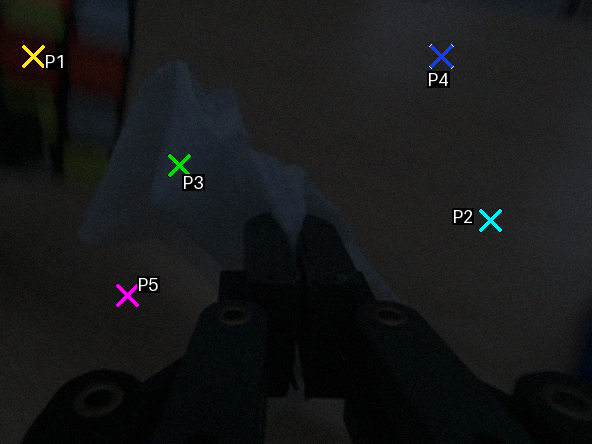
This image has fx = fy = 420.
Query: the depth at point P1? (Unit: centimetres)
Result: 10.8
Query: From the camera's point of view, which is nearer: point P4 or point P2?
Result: point P2
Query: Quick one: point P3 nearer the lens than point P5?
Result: Yes.
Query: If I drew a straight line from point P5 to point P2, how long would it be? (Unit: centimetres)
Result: 19.3
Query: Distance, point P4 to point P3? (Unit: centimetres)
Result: 32.1
